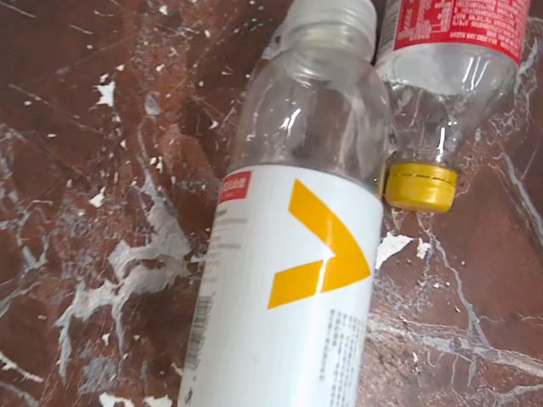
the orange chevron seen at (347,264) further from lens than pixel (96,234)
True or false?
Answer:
false
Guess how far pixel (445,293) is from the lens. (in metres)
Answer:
0.263
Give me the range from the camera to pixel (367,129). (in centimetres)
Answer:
19.9
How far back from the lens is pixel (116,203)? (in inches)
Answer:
8.8
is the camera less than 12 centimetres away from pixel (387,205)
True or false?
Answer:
false
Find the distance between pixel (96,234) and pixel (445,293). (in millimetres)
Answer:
177
